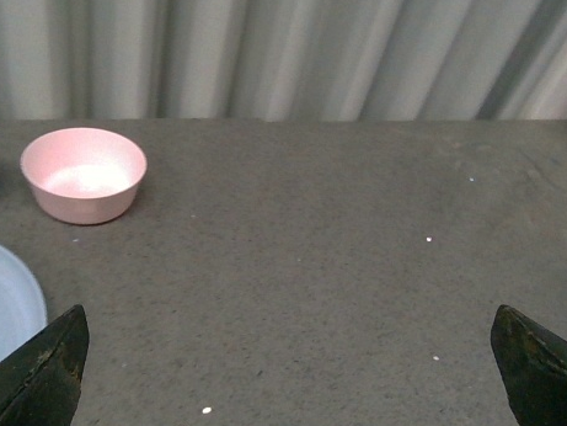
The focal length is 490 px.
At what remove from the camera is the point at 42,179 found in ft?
1.58

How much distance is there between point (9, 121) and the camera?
0.57 metres

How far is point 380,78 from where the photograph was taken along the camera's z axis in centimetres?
76.8

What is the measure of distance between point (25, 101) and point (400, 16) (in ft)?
1.72

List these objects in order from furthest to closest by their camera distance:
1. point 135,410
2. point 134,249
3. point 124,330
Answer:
point 134,249
point 124,330
point 135,410

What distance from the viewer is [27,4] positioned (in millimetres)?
505

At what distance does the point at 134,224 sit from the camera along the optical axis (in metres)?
0.48

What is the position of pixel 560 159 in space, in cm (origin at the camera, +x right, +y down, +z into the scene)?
(46.0, -9.0, 85.4)

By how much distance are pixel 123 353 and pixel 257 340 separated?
11.1 centimetres

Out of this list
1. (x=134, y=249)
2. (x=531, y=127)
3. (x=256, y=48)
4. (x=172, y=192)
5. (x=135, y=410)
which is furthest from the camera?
(x=531, y=127)

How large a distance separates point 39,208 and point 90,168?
8.0cm

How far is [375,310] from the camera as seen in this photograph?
1.563ft

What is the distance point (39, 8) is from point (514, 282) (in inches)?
23.77

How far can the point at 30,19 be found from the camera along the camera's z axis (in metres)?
0.52

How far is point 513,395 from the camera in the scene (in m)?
0.10

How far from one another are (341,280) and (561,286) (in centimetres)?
27.0

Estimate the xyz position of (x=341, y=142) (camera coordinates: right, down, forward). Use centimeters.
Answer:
(8.4, -10.4, 72.8)

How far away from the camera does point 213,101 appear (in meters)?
0.69

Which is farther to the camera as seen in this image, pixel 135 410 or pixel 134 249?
pixel 134 249

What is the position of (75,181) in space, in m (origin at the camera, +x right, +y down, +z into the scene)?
(-0.222, -0.034, 0.506)

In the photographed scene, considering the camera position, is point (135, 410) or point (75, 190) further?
point (75, 190)

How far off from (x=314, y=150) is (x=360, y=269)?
0.756 ft

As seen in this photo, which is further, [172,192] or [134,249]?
[172,192]
